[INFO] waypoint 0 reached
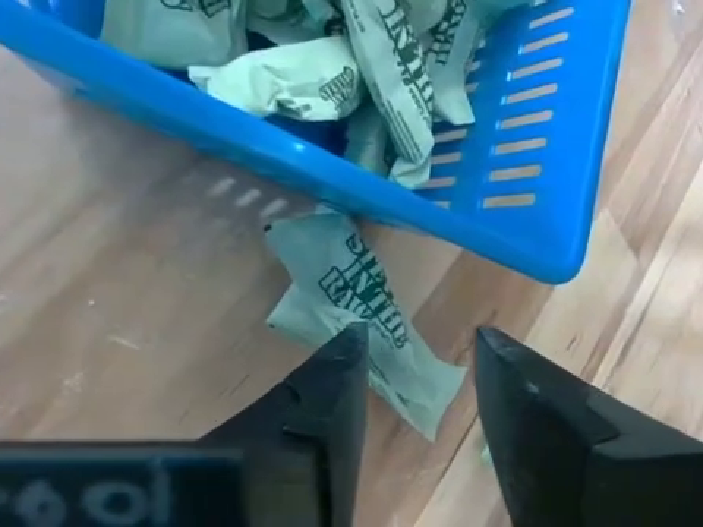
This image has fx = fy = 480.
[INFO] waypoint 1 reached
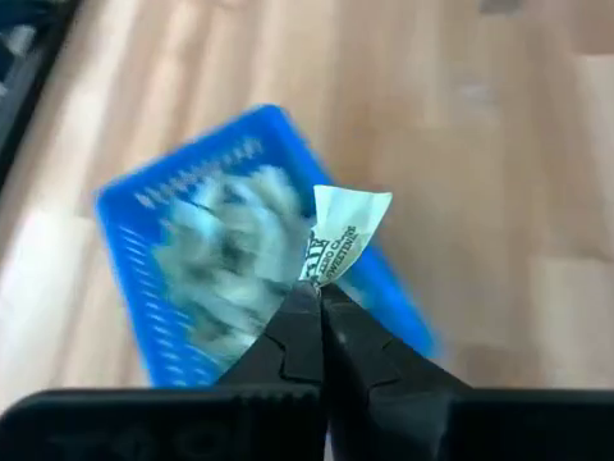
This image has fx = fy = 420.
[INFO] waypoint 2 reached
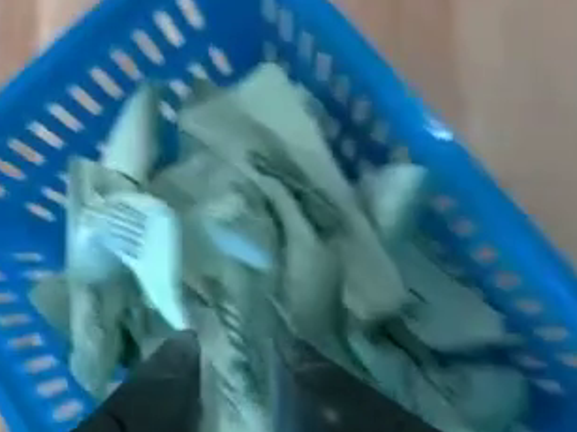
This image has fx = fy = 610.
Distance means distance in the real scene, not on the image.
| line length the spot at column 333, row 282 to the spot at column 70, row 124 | 3 inches |
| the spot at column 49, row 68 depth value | 5 inches |
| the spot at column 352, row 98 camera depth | 5 inches |
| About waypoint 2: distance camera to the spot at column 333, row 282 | 5 inches |
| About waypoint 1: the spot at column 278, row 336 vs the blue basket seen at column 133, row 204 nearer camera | the spot at column 278, row 336 |
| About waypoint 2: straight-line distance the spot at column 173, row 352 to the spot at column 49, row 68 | 3 inches |
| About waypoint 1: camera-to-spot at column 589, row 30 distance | 11 inches |
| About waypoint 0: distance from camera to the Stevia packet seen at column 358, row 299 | 5 inches |
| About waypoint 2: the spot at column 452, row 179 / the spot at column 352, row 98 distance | 1 inch |
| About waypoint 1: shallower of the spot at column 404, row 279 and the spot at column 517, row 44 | the spot at column 404, row 279 |
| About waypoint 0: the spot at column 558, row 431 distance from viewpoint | 3 inches |
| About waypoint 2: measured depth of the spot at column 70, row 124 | 6 inches |
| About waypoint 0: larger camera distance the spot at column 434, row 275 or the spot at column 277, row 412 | the spot at column 434, row 275 |
